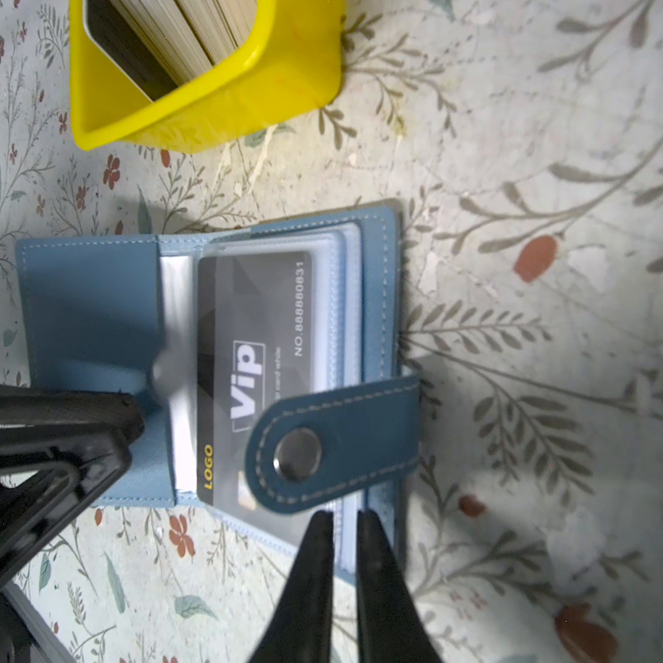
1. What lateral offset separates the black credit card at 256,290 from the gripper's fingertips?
Left by 1.2 in.
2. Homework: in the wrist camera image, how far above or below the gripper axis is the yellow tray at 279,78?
Up by 3.7 in.
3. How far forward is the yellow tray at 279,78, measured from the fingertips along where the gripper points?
Approximately 2.0 in.
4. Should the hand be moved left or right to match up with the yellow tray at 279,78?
Left.
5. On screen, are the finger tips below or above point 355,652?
Above.
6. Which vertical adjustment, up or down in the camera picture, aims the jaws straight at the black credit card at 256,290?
Up.
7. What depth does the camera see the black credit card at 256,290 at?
Approximately 4.7 in.
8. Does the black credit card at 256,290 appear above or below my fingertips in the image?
Above.
